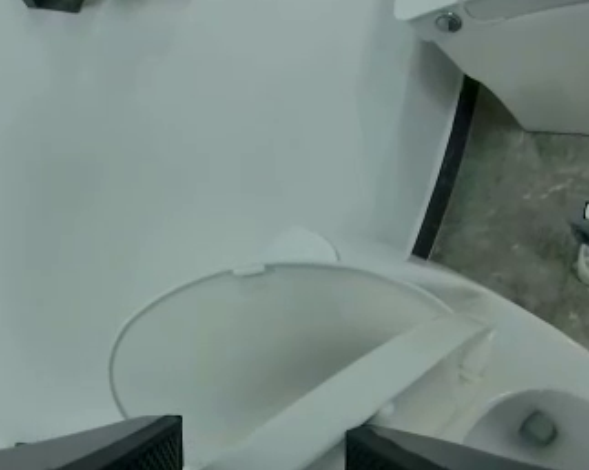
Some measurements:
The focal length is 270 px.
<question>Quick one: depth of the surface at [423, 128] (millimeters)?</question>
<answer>730 millimetres.</answer>
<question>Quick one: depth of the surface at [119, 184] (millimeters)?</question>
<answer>432 millimetres.</answer>
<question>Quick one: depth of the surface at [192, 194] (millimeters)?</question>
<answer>496 millimetres.</answer>
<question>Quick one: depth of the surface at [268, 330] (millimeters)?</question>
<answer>269 millimetres.</answer>
